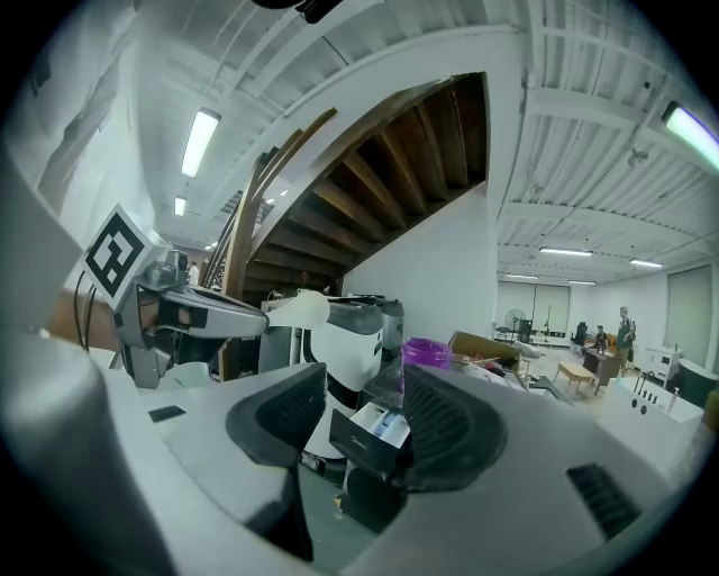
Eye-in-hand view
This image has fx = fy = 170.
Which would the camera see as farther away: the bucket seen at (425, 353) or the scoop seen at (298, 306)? The bucket, it's more distant.
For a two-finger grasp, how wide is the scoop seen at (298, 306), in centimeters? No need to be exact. The scoop seen at (298, 306): about 4 centimeters.
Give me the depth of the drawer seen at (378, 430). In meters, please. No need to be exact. It's roughly 0.39 meters from the lens.
